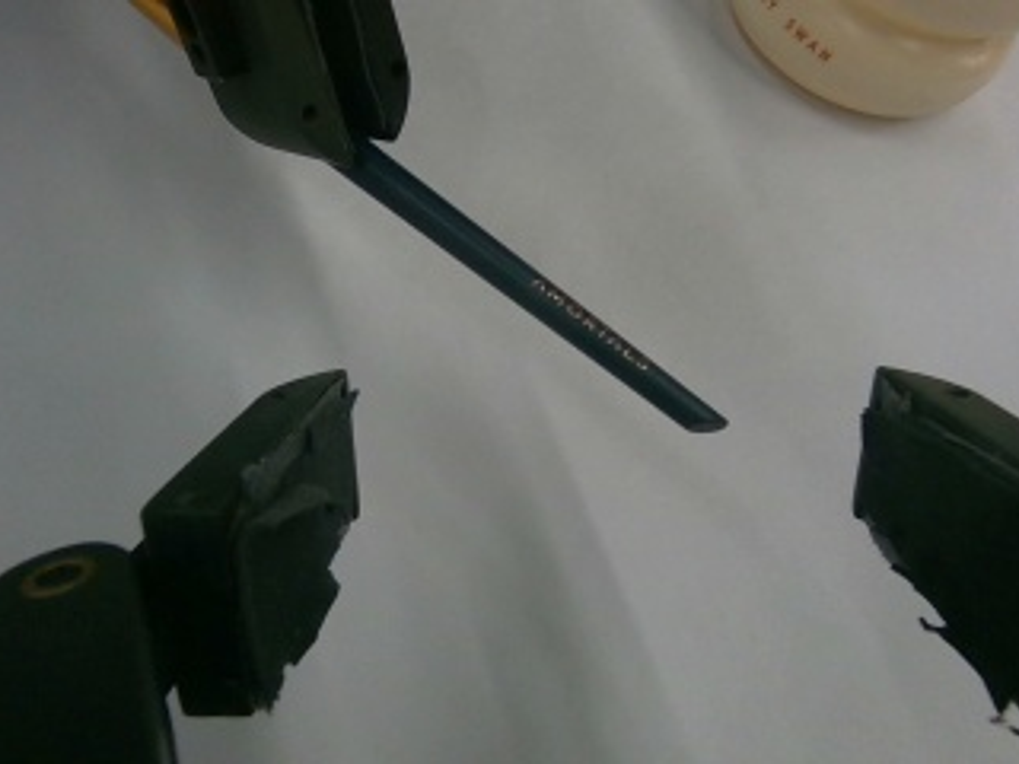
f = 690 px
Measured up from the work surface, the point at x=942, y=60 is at 28 mm.
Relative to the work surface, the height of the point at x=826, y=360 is 0 mm.
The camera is 153 mm above the work surface.
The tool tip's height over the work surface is 52 mm.
